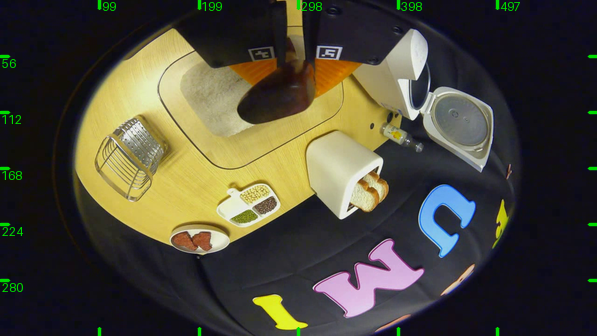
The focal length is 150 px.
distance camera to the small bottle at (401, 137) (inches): 17.3
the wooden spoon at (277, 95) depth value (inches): 2.7
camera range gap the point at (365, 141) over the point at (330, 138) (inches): 6.6
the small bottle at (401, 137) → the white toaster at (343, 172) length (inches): 13.8
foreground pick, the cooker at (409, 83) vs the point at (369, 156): cooker at (409, 83)
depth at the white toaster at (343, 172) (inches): 11.1
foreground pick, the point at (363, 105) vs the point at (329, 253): point at (363, 105)
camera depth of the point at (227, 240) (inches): 15.9
